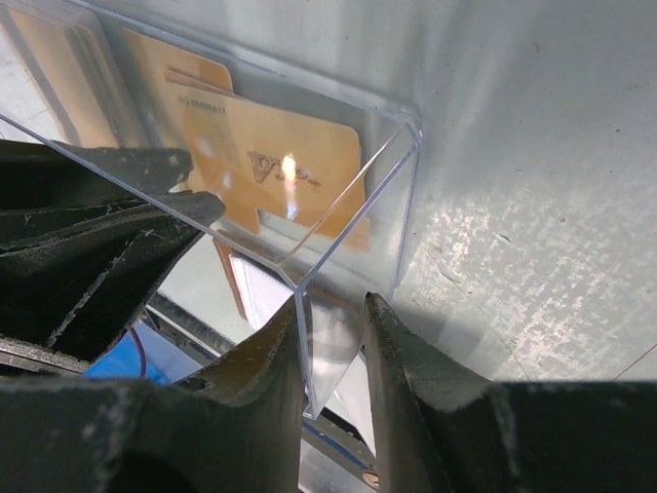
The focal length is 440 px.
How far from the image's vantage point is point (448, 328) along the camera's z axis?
18.4 cm

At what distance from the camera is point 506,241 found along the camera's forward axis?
134 mm

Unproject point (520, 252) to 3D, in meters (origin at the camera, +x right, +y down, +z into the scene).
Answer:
(0.059, 0.002, 0.134)

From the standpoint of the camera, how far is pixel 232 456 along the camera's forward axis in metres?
0.053

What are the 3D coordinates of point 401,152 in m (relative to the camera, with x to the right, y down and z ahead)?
(0.022, -0.028, 0.133)

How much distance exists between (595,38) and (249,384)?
9.2 centimetres

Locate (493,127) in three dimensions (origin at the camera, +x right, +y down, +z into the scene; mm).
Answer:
(42, -30, 111)

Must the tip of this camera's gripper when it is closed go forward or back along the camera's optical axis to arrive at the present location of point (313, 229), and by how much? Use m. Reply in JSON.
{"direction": "forward", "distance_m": 0.040}

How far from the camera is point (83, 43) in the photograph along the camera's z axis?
0.186m

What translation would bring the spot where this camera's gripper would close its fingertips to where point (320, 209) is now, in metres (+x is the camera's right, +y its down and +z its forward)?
(-0.005, -0.033, 0.026)

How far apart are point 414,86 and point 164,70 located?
0.105 m

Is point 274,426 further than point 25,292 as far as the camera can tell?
No

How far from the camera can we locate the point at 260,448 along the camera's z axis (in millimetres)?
57

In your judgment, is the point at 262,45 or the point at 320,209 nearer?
the point at 262,45

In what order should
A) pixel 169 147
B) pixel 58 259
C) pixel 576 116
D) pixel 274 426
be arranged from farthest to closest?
pixel 169 147 > pixel 58 259 > pixel 576 116 > pixel 274 426

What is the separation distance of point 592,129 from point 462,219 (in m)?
0.048

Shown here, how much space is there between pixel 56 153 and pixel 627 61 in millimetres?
181

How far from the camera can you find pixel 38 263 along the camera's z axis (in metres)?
0.147

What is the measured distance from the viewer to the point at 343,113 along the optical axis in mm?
136

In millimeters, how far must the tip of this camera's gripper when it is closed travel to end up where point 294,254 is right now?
74

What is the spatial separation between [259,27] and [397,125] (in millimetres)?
52

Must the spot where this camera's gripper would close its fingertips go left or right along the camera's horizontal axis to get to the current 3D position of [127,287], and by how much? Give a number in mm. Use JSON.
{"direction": "left", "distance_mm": 81}

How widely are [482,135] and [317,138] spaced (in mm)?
56

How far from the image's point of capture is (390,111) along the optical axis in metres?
0.126

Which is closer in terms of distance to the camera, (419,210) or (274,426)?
(274,426)

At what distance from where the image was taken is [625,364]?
139 mm

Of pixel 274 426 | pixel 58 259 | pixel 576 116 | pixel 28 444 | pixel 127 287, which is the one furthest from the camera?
pixel 127 287
